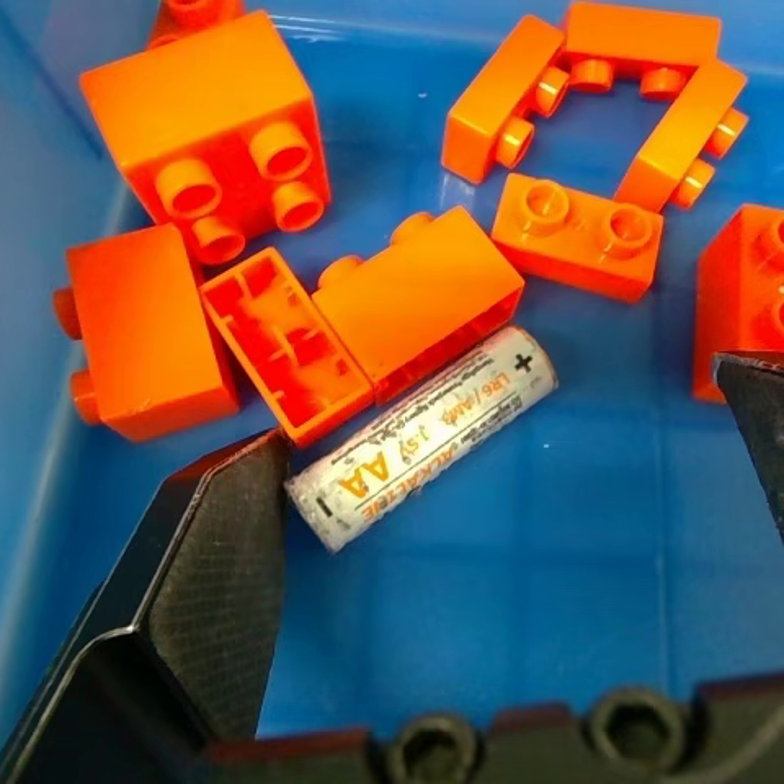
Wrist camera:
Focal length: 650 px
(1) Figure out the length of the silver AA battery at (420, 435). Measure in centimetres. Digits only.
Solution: 5.0
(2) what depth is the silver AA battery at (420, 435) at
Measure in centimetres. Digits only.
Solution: 10.7
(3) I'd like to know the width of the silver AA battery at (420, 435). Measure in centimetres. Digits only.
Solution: 1.4
